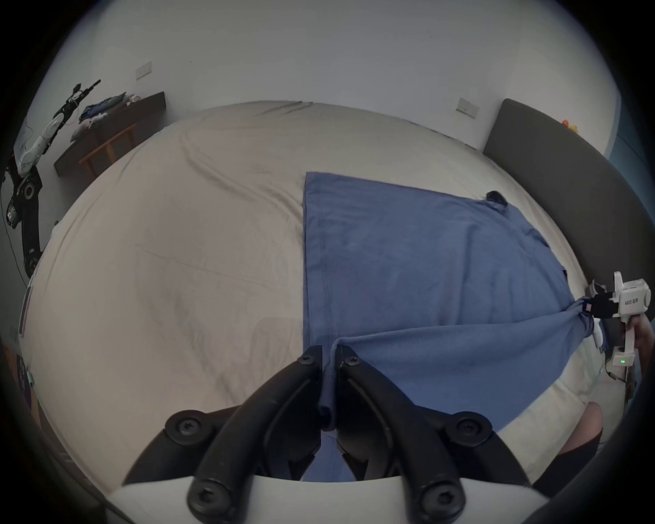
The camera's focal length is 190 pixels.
In this picture, how far from the camera is the spot at pixel (380, 353), in centimeters? Answer: around 13.9 cm
How much distance separates the camera from the spot at pixel (194, 394), in centimeters? Answer: around 10.8 cm
camera to the spot at pixel (481, 243) distance pls
Report lengths in centimeters. Answer: around 24.2 cm
